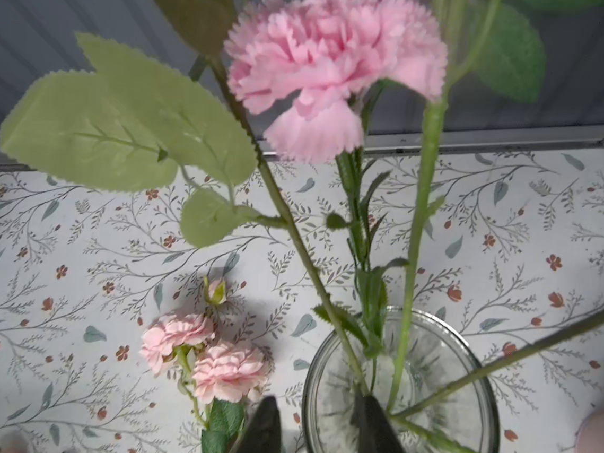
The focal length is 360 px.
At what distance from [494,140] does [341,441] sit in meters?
0.413

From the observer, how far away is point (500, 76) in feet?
0.366

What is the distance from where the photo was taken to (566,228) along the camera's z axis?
1.308ft

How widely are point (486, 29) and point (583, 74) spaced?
0.369 meters

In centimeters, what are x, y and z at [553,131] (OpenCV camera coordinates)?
(32.8, -11.6, 44.0)

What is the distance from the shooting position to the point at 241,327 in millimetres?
428

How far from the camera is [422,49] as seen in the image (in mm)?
96

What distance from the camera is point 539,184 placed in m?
0.421

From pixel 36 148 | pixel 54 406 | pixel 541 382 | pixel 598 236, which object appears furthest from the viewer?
pixel 54 406

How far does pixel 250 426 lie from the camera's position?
3.30 inches

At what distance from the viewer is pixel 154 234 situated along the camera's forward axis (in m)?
0.488

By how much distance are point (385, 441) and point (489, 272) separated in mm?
379

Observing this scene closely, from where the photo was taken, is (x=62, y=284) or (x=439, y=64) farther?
(x=62, y=284)

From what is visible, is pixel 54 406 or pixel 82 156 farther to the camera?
pixel 54 406

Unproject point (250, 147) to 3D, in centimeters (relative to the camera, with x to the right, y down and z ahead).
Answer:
(-1.6, -2.3, 11.3)

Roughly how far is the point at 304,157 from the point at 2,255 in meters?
0.583

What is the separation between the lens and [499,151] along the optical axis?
445 millimetres

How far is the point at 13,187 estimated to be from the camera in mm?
553

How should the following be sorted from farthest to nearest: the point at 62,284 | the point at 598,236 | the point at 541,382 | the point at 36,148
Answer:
the point at 62,284 → the point at 598,236 → the point at 541,382 → the point at 36,148

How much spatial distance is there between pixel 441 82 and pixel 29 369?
544 millimetres

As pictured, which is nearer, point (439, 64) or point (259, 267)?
point (439, 64)

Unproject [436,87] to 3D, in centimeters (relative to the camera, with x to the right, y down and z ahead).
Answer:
(4.0, -3.9, 10.2)

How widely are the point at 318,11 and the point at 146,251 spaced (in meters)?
0.444
